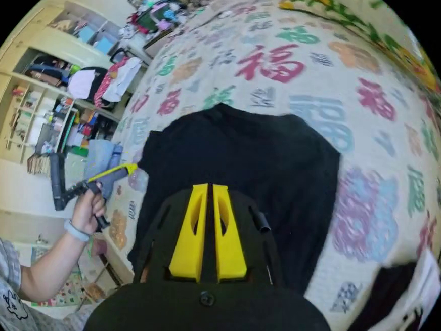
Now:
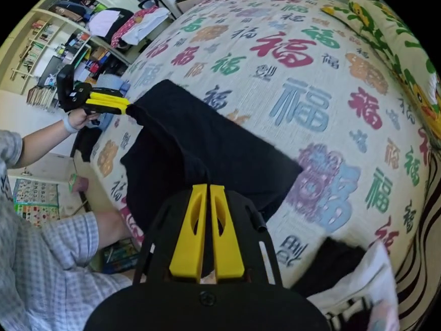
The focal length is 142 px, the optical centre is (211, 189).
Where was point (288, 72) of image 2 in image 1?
[287, 89]
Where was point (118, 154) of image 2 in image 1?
[128, 225]
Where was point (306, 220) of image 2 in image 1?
[358, 262]
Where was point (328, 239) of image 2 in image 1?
[382, 270]
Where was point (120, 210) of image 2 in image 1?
hidden
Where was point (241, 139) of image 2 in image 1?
[265, 191]
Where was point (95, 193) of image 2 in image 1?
[116, 254]
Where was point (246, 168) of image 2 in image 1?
[281, 226]
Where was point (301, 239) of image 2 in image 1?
[355, 282]
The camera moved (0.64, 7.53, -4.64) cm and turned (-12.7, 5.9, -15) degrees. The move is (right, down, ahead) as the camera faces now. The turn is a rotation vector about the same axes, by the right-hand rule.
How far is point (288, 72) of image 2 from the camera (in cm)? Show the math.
Match in image 1: (287, 89)
Lens distortion: too large to triangulate
Depth ≈ 24.2 cm
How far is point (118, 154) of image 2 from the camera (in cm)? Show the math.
Match in image 1: (128, 225)
Lens distortion: too large to triangulate
Depth ≈ 45.6 cm
